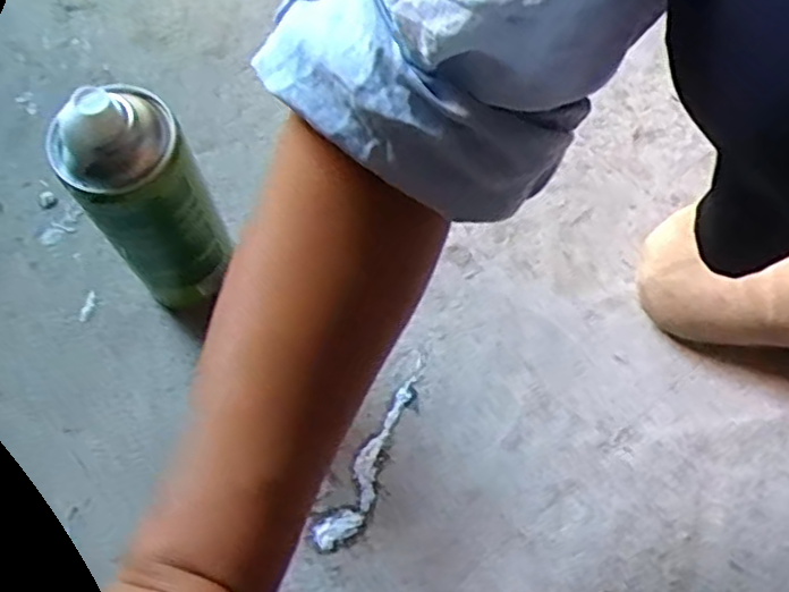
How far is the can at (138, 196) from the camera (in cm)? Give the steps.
Edge pixels: (72, 93), (222, 280)
Real span ≈ 13.9 cm
Span in pixels = √((222 - 72)² + (280 - 93)²) = 240 px
Focal length ≈ 740 px
Depth = focal length × real span / span in pixels = 740 × 13.9 / 240 = 42.9 cm
